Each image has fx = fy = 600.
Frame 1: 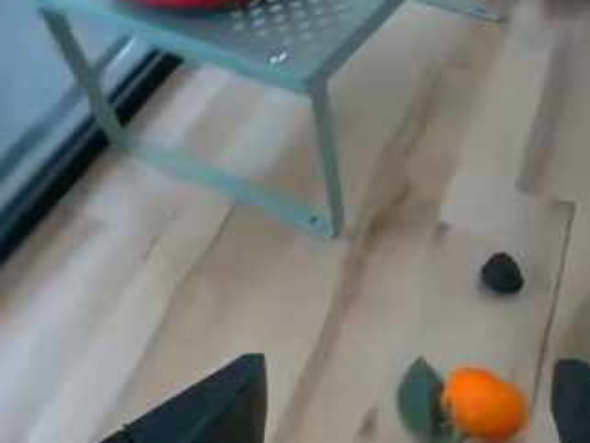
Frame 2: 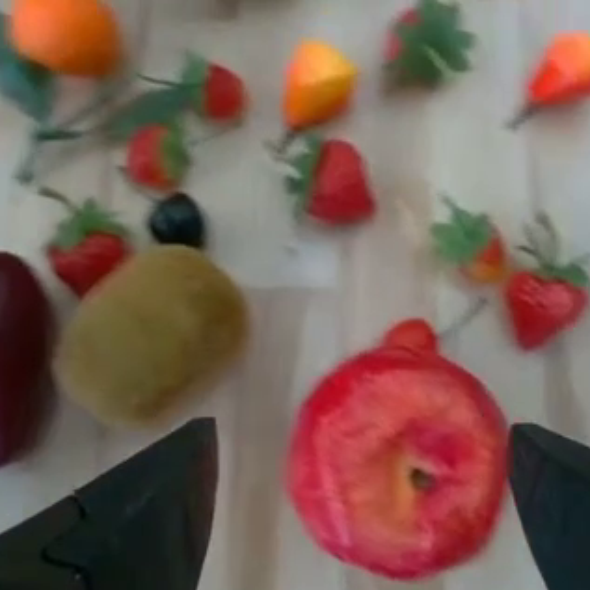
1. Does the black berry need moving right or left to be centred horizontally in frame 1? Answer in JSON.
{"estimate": "left"}
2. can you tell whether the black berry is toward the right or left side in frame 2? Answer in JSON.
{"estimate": "left"}
